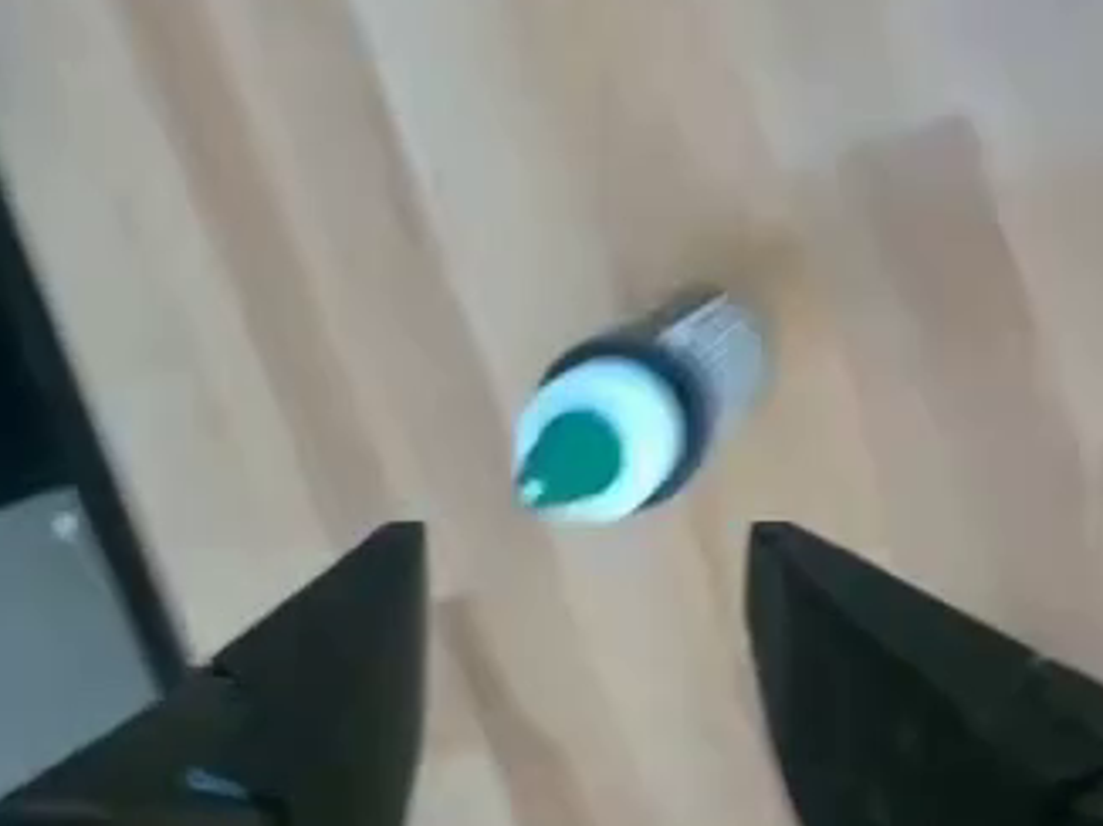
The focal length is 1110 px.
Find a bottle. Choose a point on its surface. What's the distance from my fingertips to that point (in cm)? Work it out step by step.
Where the fingertips would meet: at (614, 584), depth ≈ 10.9 cm
Bottle: at (651, 394), depth ≈ 19.5 cm
Ahead = object depth - fingertip depth = 19.5 - 10.9 = 8.6 cm
Right of the fingertips ≈ 1.5 cm
Down from the fingertips ≈ -1.9 cm
Distance = sqrt(ahead^2 + right^2 + down^2) = sqrt(8.6^2 + 1.5^2 + (-1.9)^2) = 8.9 cm
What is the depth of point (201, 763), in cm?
6.2
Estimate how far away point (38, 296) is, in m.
0.358
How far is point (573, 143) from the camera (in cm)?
28.1
